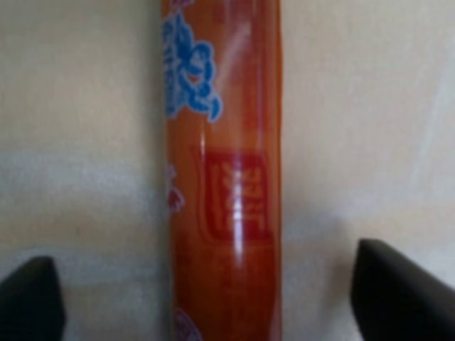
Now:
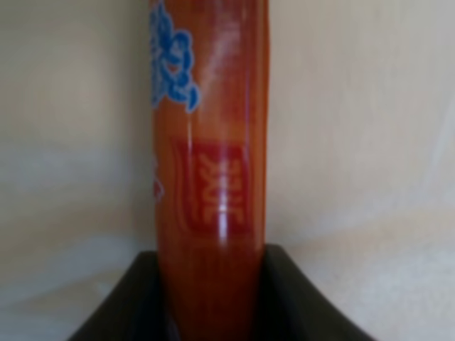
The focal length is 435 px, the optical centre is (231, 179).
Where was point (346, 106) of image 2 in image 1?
[327, 97]
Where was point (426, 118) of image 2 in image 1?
[417, 107]
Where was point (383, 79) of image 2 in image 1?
[368, 64]
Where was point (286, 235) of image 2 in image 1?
hidden
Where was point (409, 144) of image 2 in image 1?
[400, 137]
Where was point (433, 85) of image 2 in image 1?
[425, 69]
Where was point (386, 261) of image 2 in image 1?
hidden
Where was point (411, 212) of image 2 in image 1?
[404, 213]
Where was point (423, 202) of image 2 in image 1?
[417, 201]
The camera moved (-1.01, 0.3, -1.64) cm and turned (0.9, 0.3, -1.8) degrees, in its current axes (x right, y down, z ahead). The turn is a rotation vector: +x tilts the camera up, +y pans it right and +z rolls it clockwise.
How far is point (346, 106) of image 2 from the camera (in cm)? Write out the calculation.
Match in image 1: (327, 97)
Lens distortion: small
With the camera's turn undone = (327, 97) rotated by (-0.9, -0.3, 1.8) degrees = (327, 107)
Shift in x = 327 − 346 = -19 px
Pixels from centre = 327 − 231 = 96 px
Depth = (focal length × move right − pixels from centre × move ahead) ÷ shift = (435 × (-1.01) − 96 × (-1.64)) ÷ (-19) = (-439.35 − (-157.44)) ÷ (-19) = -281.91 ÷ (-19) = 14.8 cm
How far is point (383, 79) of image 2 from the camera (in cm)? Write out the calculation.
Match in image 1: (368, 64)
Lens distortion: small
With the camera's turn undone = (368, 64) rotated by (-0.9, -0.3, 1.8) degrees = (368, 76)
Shift in x = 368 − 383 = -15 px
Pixels from centre = 368 − 231 = 137 px
Depth = (focal length × move right − pixels from centre × move ahead) ÷ shift = (435 × (-1.01) − 137 × (-1.64)) ÷ (-15) = (-439.35 − (-224.68)) ÷ (-15) = -214.67 ÷ (-15) = 14.3 cm
